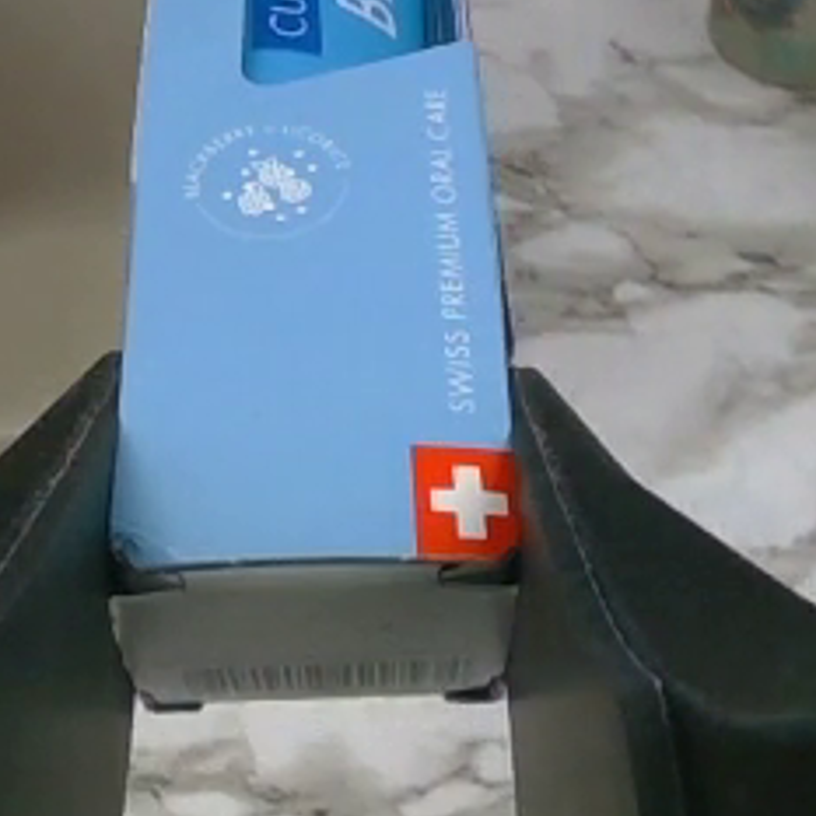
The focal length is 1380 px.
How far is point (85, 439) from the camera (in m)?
0.12
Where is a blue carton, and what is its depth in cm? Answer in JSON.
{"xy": [313, 464], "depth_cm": 12.2}
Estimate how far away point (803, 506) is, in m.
0.45
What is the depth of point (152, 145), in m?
0.14
